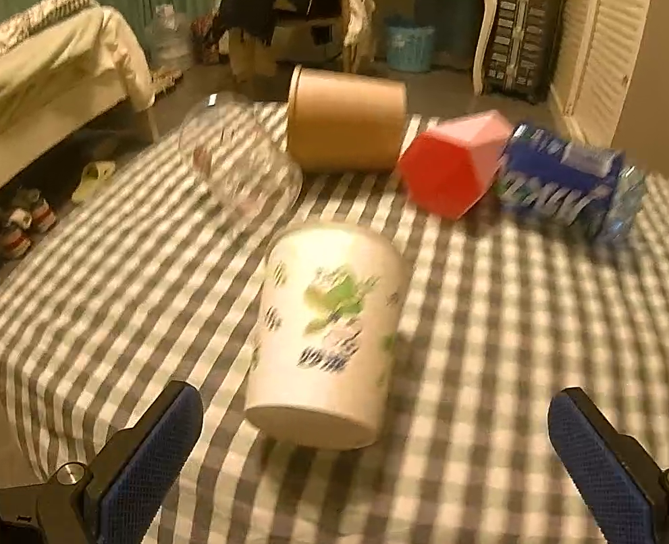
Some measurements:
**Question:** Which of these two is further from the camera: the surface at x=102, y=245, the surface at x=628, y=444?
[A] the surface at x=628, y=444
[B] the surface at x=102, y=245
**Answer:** [B]

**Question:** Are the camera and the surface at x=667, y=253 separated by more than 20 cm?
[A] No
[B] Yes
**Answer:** [B]

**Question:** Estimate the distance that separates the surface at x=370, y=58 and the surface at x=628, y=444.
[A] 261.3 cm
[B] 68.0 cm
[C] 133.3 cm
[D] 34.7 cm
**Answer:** [A]

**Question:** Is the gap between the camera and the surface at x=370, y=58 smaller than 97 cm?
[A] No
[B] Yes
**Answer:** [A]

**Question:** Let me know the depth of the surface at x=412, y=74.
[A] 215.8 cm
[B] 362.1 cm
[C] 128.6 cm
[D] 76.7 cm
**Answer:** [A]

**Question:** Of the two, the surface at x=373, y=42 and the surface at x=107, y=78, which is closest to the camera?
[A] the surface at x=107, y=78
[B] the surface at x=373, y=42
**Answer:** [A]

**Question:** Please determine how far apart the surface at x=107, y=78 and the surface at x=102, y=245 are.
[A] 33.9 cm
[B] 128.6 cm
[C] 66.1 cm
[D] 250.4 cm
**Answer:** [B]

